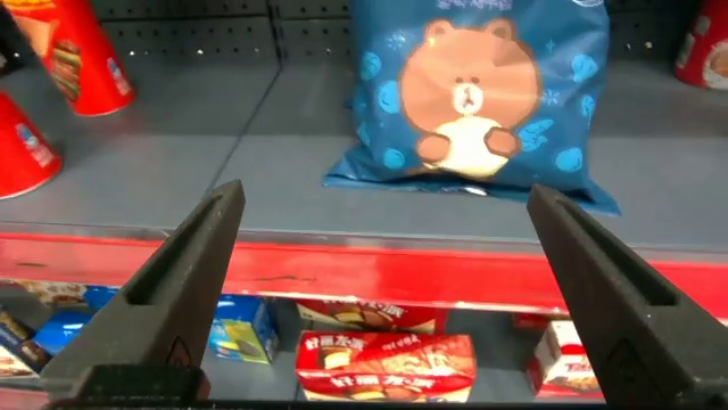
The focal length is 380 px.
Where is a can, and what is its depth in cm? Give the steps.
Location: (59, 26)
Edge pixels: (44, 65), (100, 28)
Size in the image = sqrt((100 - 44)^2 + (65 - 28)^2) = 67 px
Real size ≈ 6.5 cm
Distance from the camera = focal length * real size / size in the image = 380 * 6.5 / 67 = 36.9 cm
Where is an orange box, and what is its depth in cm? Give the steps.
Location: (411, 368)
Edge pixels: (296, 365), (476, 368)
Size in the image = sqrt((476 - 296)^2 + (368 - 365)^2) = 180 px
Real size ≈ 24.4 cm
Distance from the camera = focal length * real size / size in the image = 380 * 24.4 / 180 = 51.5 cm
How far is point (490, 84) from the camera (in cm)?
23.3
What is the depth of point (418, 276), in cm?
25.2
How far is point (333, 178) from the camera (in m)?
0.293
